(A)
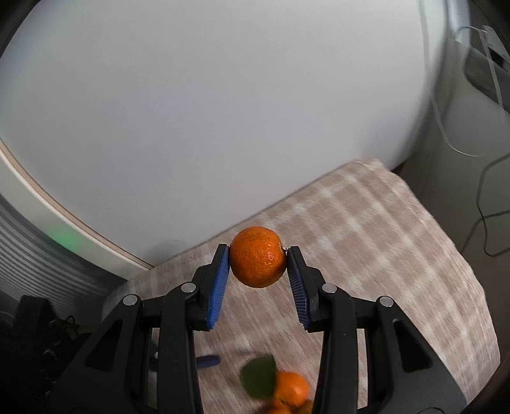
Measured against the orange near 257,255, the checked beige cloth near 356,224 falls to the right in the image.
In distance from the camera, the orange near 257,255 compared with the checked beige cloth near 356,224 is closer.
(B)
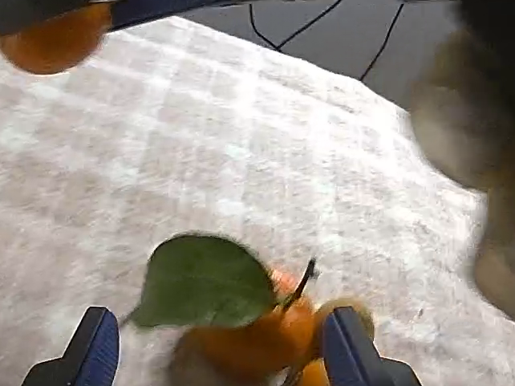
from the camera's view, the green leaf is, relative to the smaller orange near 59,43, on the right.
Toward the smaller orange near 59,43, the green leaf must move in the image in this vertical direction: up.
